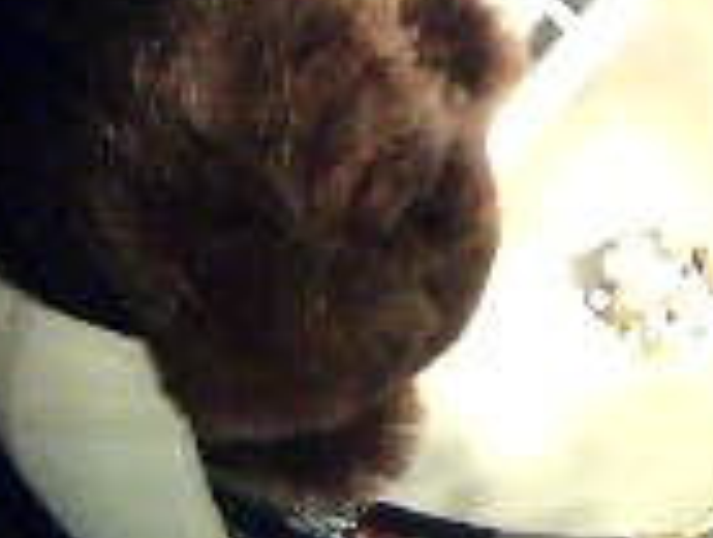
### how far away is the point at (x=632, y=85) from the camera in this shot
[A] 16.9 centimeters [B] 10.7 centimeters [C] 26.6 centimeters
C

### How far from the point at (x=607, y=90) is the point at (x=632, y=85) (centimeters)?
3.1 centimeters

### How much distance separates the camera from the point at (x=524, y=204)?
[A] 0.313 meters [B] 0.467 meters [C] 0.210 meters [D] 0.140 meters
A

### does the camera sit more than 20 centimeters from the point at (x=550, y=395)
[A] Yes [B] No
A

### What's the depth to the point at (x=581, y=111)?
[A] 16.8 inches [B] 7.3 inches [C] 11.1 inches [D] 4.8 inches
C

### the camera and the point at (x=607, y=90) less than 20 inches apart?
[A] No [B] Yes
B

